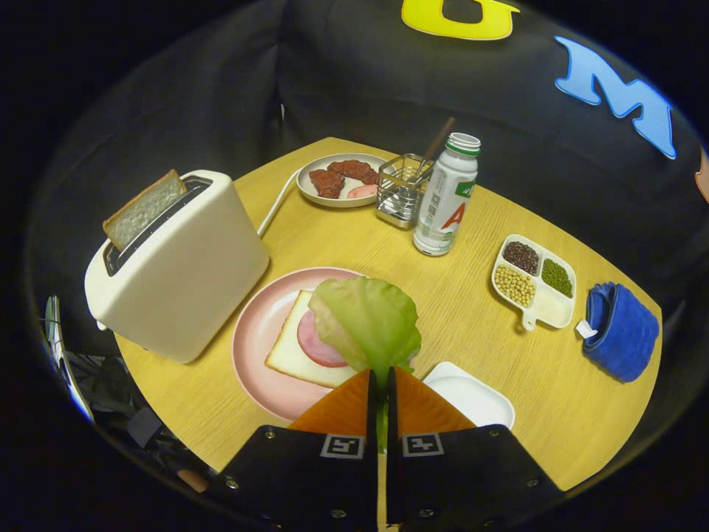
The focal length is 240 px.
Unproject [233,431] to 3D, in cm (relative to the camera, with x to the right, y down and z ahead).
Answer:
(-16.4, 23.3, 20.6)

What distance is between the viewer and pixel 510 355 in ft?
0.80

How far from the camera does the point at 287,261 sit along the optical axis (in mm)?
367

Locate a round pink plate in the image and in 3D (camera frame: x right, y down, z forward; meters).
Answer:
(255, 332), at (-0.127, 0.094, 0.278)

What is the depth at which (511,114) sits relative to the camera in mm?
344

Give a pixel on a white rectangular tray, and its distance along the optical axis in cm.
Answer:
[473,395], 20.6 cm

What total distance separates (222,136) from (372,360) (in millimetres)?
936

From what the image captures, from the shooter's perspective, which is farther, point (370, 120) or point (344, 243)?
point (370, 120)

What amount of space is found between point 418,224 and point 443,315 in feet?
0.50

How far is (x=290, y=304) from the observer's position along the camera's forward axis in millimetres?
306

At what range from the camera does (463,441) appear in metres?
0.06

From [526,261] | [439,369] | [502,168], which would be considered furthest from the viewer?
[502,168]

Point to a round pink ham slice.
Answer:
(314,346)

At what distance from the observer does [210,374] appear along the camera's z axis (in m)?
0.26

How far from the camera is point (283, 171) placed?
549 millimetres

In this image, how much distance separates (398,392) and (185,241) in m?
0.23

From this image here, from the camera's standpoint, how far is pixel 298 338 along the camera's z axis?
261mm

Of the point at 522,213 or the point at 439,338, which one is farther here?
the point at 522,213

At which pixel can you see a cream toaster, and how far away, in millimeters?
(182,266), 202 millimeters

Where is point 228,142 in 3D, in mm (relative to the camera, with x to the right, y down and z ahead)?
(-481, -519, 694)

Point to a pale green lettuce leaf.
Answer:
(366, 321)

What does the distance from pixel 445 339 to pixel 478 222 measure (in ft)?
0.90
